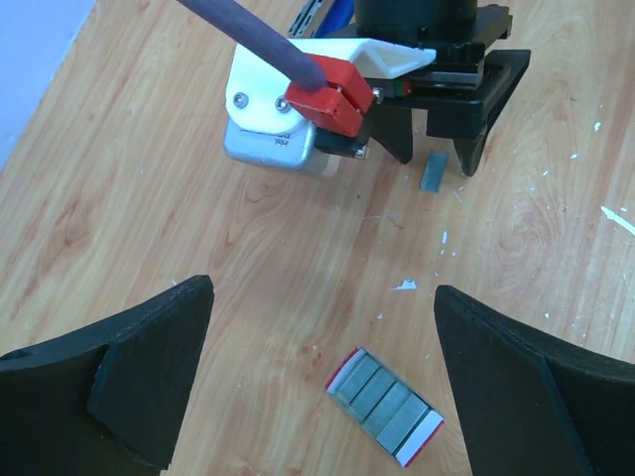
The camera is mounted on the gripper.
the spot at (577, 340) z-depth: 22.6 cm
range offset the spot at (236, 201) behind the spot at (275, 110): 19.8 cm
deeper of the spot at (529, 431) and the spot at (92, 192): the spot at (92, 192)
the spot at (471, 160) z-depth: 23.7 cm
